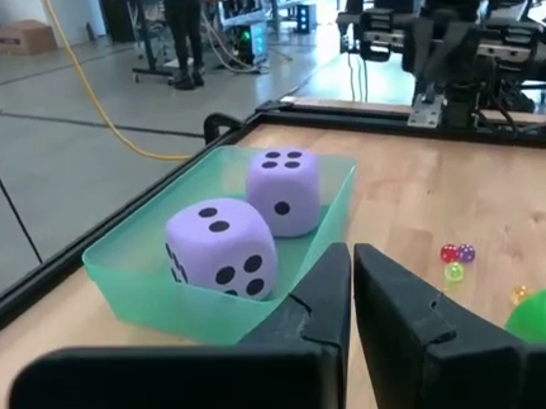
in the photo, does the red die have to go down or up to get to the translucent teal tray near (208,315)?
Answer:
Down.
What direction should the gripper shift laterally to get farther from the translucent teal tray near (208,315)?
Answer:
Right.
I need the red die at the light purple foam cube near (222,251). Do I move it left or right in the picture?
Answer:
Left.
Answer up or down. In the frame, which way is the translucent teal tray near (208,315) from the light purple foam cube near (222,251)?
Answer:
Down.
